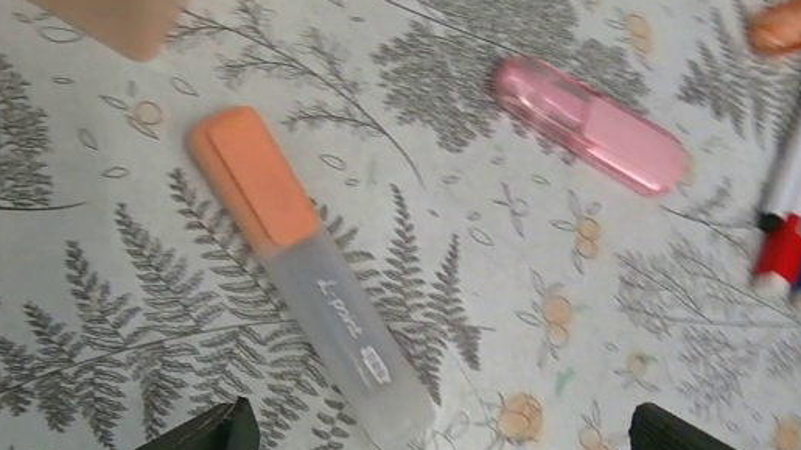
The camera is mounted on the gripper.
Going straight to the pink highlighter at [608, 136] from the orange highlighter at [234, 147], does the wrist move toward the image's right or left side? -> right
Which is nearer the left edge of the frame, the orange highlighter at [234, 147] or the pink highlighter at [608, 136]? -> the orange highlighter
